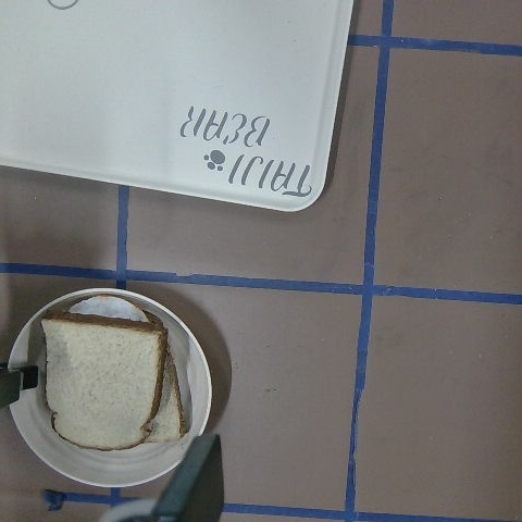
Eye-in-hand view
1. Where would the plate @ 133,467 land, top or bottom, once the image is given a quarter-turn clockwise?
top
2. Would the plate @ 133,467 get closer to the centre if the camera's view shifted left?
yes
